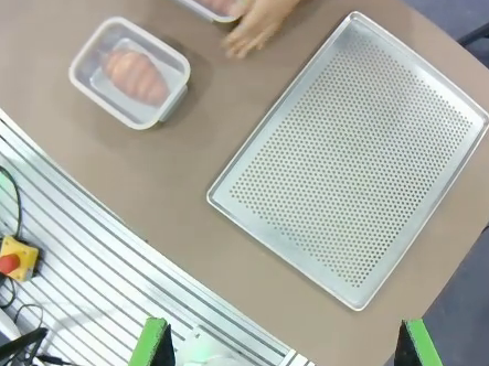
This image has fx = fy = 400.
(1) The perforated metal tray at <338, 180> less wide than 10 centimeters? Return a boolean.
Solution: False
